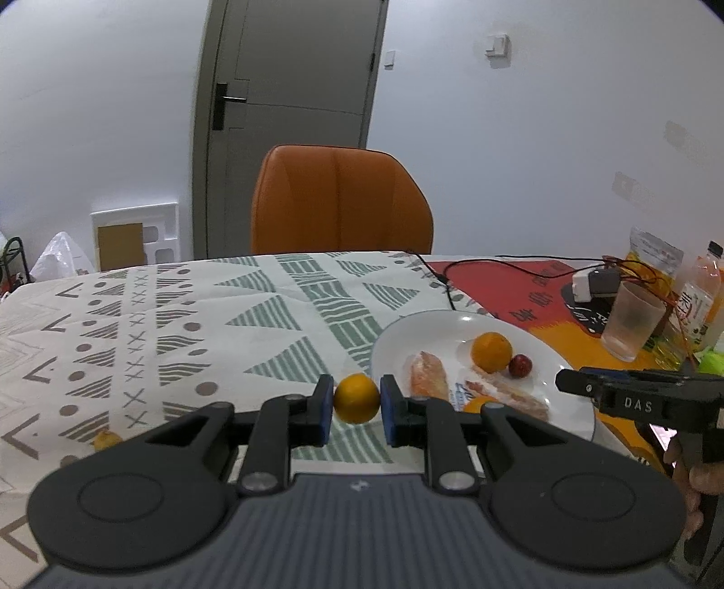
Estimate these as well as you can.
Of the patterned cloth seen at column 181, row 326 and the point at column 492, row 460, the one sitting further away is the patterned cloth seen at column 181, row 326.
Measured point to point, the point at column 351, row 286 and the patterned cloth seen at column 181, row 326 are 8.7in apart.
The point at column 264, row 362 is at a depth of 11.4in.
The camera depth at the point at column 351, row 286 is 17.4in.
The point at column 345, row 365 appears at a camera distance of 12.1in.
The distance from the camera to the point at column 367, row 388 is 5.2in.
